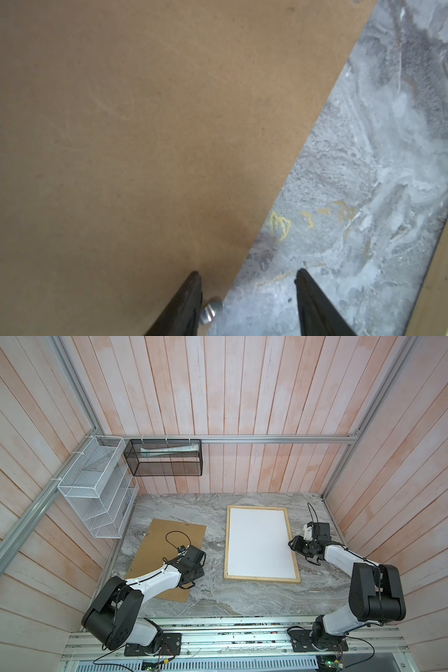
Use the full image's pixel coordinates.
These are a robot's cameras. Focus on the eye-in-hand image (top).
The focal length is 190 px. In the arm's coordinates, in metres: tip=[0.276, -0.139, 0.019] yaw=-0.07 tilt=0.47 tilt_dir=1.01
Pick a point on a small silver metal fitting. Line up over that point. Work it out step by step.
Small silver metal fitting: pixel (210, 311)
Going straight down, the gripper lands at: (241, 268)
Error right in the picture ≈ -0.018 m
Error up in the picture ≈ -0.020 m
Picture right, in the arm's axes = (cos(yaw), sin(yaw)) = (cos(-0.07), sin(-0.07)) = (0.998, -0.070)
Picture up, in the arm's axes = (-sin(yaw), cos(yaw)) = (0.070, 0.998)
Move = error right × picture right + error up × picture up = -0.018 × (0.998, -0.070) + (-0.020) × (0.070, 0.998) = (-0.019, -0.019) m
Target = tip + move = (0.276, -0.139) + (-0.019, -0.019) = (0.257, -0.158) m
Distance to move = √((-0.019)² + (-0.019)²) = 0.027 m
Lined up to begin with (within 0.02 m)? 0.027 ≥ 0.02, so no
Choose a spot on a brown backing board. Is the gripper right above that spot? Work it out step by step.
Brown backing board: pixel (116, 131)
Going straight down, the gripper lands at: (241, 268)
Error right in the picture ≈ -0.059 m
Error up in the picture ≈ 0.070 m
Picture right, in the arm's axes = (cos(yaw), sin(yaw)) = (cos(-0.07), sin(-0.07)) = (0.998, -0.070)
Picture up, in the arm's axes = (-sin(yaw), cos(yaw)) = (0.070, 0.998)
Move = error right × picture right + error up × picture up = -0.059 × (0.998, -0.070) + 0.070 × (0.070, 0.998) = (-0.054, 0.074) m
Target = tip + move = (0.276, -0.139) + (-0.054, 0.074) = (0.222, -0.065) m
Distance to move = √((-0.054)² + 0.074²) = 0.092 m
Lined up (within 0.02 m)? 0.092 ≥ 0.02, so no
